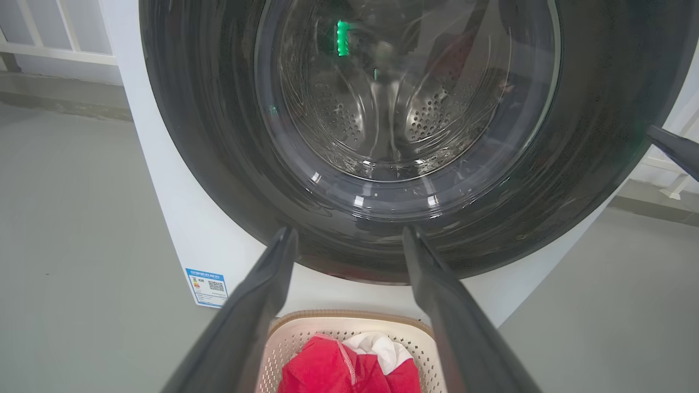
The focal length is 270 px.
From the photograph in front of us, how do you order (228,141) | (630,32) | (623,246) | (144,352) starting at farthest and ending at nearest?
1. (623,246)
2. (144,352)
3. (228,141)
4. (630,32)

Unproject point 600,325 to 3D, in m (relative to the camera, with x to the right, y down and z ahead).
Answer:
(0.644, 0.349, 0.643)

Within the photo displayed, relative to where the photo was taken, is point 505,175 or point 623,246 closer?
point 505,175

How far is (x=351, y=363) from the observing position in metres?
0.376

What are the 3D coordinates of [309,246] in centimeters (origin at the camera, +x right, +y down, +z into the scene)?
(-5.2, 8.2, 37.3)

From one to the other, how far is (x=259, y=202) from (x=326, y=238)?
0.330 ft

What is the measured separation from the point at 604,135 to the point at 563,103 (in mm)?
51

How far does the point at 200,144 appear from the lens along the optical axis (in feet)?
0.991

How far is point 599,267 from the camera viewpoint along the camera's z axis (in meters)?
0.823

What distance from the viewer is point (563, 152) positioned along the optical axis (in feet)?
0.884

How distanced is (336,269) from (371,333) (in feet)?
0.488

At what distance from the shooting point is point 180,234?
0.435 m

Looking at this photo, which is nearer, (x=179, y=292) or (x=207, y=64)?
(x=207, y=64)

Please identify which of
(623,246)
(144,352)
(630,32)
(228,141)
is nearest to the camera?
(630,32)

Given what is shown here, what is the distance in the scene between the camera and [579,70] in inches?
9.13

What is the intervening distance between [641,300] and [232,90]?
45.59 inches

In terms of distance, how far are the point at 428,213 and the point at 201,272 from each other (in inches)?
16.24

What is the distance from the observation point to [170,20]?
23.4 cm

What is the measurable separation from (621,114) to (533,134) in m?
0.073

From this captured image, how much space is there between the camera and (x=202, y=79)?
0.271 metres

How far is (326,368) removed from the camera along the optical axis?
1.273ft

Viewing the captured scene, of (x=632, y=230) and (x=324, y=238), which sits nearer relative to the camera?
(x=324, y=238)

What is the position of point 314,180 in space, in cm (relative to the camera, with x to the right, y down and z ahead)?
(-4.4, -1.1, 37.0)
